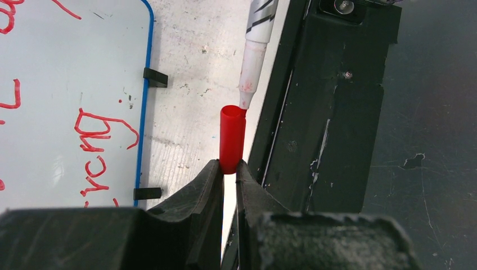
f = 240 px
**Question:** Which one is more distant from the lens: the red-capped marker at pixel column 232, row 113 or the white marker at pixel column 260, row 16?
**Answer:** red-capped marker

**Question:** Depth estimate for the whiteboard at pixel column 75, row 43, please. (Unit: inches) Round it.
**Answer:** 9

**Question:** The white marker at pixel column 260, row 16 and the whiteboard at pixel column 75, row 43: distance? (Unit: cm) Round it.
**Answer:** 22

